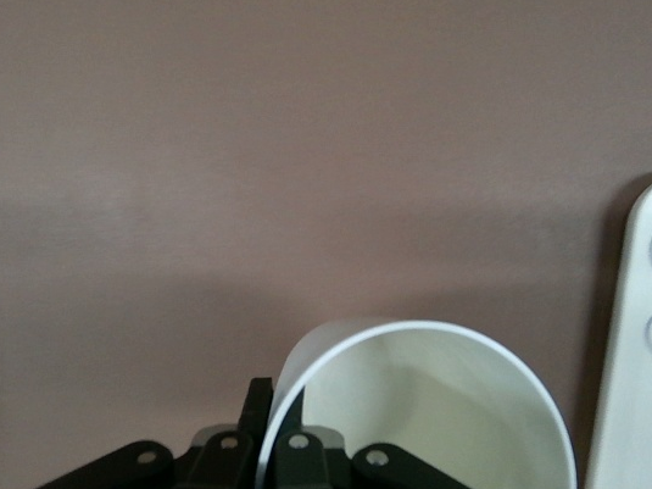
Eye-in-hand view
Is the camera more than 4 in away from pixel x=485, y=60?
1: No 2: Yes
2
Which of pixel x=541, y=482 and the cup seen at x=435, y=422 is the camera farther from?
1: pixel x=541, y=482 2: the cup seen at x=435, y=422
2
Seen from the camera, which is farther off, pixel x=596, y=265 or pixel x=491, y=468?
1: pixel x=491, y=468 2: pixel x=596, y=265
2
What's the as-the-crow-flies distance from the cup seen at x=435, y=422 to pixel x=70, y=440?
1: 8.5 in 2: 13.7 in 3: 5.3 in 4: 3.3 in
1
